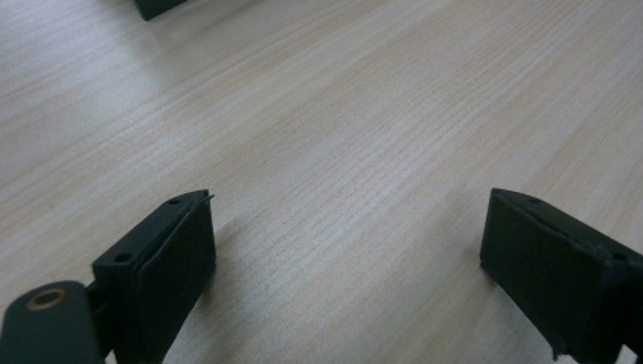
Please report the distance between the lens and the point at column 590, row 218. A rough figure will do.

roughly 111 mm

Checking: how far is the point at column 581, row 297 from my camera right now? A rough figure will do.

roughly 61 mm

Next, the distance between the point at column 393, row 99 and the point at column 215, row 29. A rough figure will do.

roughly 91 mm

Quick check: how far is the point at column 168, row 66 from the point at column 590, row 218? A rough figure will do.

roughly 174 mm

